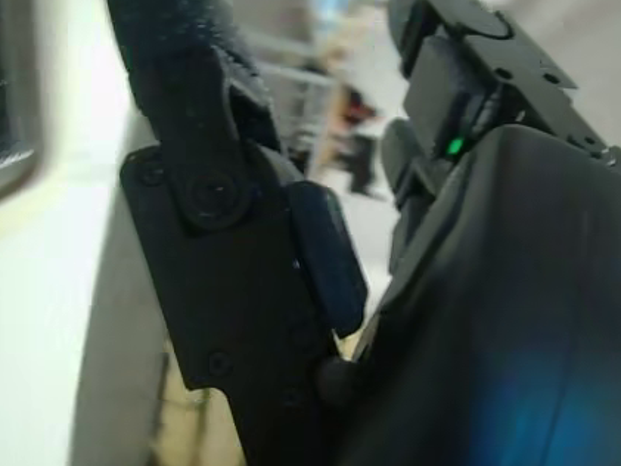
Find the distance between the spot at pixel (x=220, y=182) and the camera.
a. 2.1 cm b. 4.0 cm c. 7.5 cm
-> c. 7.5 cm
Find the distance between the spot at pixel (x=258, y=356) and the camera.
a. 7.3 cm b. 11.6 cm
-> a. 7.3 cm
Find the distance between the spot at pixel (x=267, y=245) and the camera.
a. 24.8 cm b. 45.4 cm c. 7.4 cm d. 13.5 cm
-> c. 7.4 cm
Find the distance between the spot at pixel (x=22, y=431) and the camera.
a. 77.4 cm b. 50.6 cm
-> b. 50.6 cm
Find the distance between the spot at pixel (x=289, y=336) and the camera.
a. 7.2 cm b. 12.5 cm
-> a. 7.2 cm
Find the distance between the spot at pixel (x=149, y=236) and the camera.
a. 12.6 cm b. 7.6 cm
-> b. 7.6 cm
